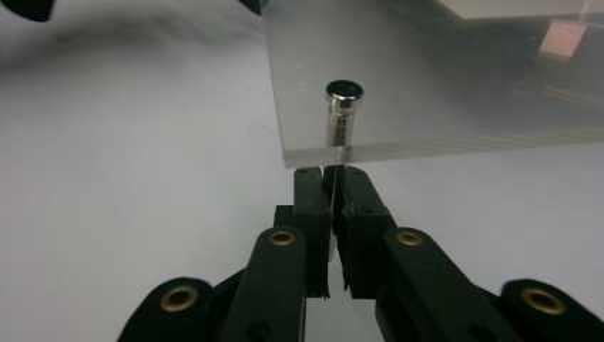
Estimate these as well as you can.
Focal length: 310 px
real distance the spot at column 291, row 57 to the spot at column 496, row 220 (centimetres)	14.4
the silver standoff observed depth (centimetres)	7.0
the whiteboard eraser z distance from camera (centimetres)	not found
deeper object, the spot at column 228, row 67 vs the spot at column 539, row 232	spot at column 228, row 67
